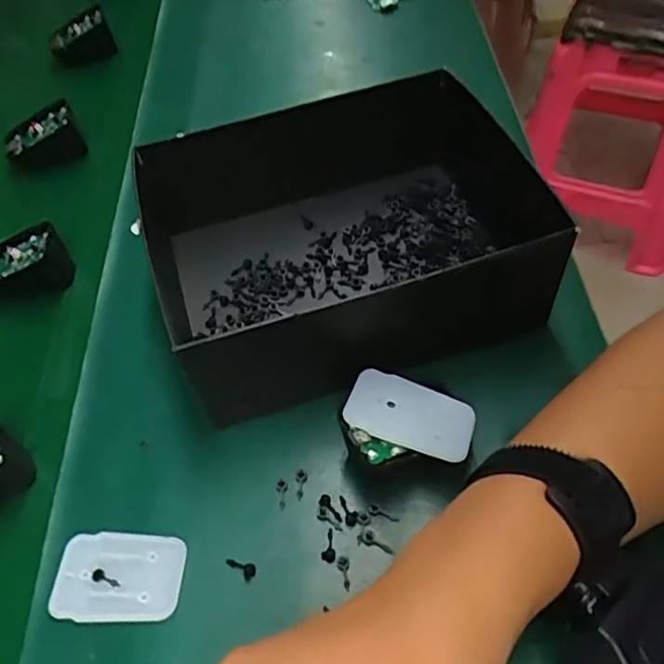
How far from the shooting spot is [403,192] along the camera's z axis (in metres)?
0.493

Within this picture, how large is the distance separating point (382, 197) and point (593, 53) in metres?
0.976

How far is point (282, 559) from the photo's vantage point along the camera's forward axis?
334 mm

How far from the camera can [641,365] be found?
314 millimetres

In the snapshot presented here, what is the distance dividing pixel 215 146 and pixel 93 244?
13.2 centimetres

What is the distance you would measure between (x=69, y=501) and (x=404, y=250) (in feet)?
0.912

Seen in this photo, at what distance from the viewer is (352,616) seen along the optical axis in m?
0.221

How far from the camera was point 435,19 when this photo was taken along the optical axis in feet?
2.364

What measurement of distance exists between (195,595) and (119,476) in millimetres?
86

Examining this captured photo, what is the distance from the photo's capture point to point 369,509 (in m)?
0.343

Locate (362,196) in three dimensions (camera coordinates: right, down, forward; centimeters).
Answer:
(2.4, -10.8, 49.7)

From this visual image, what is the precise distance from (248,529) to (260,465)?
37 mm

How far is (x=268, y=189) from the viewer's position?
484 millimetres

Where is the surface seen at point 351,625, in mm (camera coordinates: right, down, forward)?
(7, 102, 216)

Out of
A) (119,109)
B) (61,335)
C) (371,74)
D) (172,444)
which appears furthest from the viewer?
(371,74)

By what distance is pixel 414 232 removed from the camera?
0.467m

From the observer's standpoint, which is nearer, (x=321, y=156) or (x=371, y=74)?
(x=321, y=156)

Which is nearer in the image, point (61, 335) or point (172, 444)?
point (172, 444)

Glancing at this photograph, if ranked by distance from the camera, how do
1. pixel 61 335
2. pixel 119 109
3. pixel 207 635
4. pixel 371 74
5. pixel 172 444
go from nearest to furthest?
pixel 207 635, pixel 172 444, pixel 61 335, pixel 119 109, pixel 371 74

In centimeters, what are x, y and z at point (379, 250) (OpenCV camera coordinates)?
(3.5, -6.0, 45.8)

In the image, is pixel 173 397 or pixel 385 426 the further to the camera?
pixel 173 397

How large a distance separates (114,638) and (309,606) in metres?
0.099

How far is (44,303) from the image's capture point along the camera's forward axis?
18.24 inches
